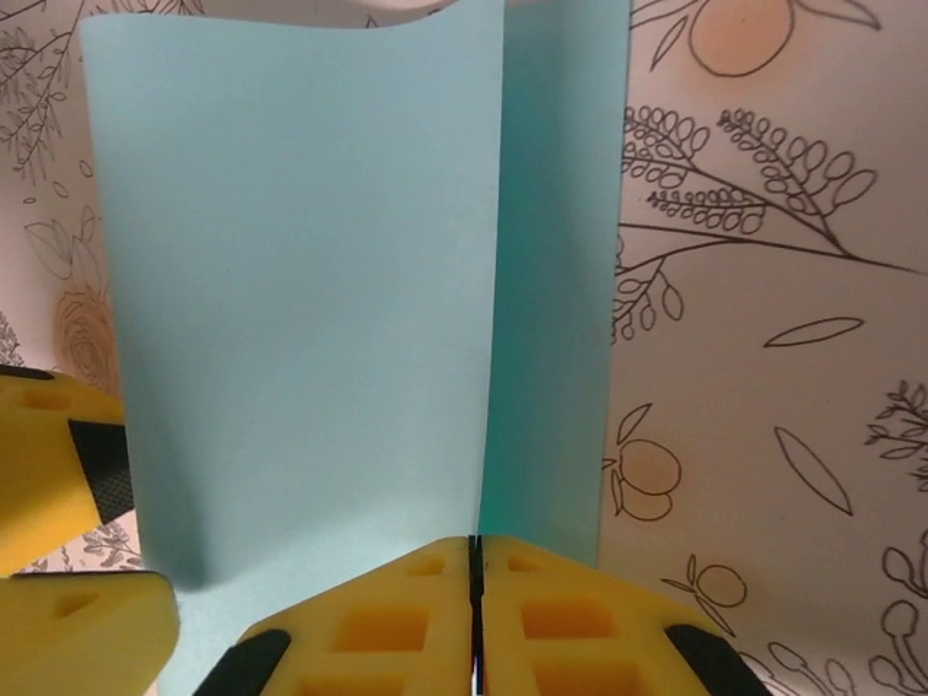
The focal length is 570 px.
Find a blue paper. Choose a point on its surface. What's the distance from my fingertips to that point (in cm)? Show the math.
Where the fingertips would meet: pixel (475, 563), depth ≈ 9.3 cm
Blue paper: pixel (569, 44), depth ≈ 8.0 cm
Ahead = object depth - fingertip depth = 8.0 - 9.3 = -1.3 cm
Right of the fingertips ≈ 1.3 cm
Down from the fingertips ≈ -7.9 cm
Distance = sqrt(ahead^2 + right^2 + down^2) = sqrt((-1.3)^2 + 1.3^2 + (-7.9)^2) = 8.1 cm
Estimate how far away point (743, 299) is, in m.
0.075
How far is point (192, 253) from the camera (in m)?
0.099
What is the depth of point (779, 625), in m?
0.081
